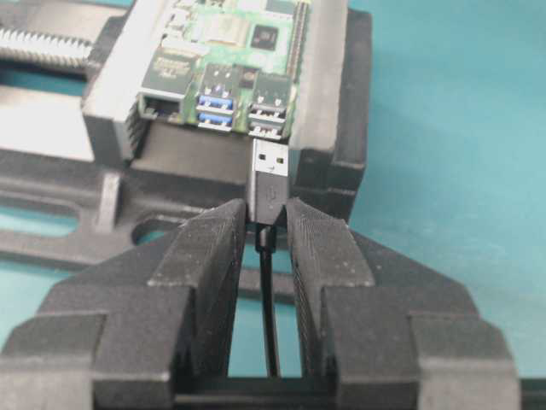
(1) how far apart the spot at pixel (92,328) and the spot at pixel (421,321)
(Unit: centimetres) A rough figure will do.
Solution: 5
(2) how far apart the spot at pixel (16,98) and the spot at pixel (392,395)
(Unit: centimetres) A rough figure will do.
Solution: 22
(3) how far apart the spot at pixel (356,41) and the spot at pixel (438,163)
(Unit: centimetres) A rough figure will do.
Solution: 8
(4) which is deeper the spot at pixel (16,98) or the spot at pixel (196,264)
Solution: spot at pixel (16,98)
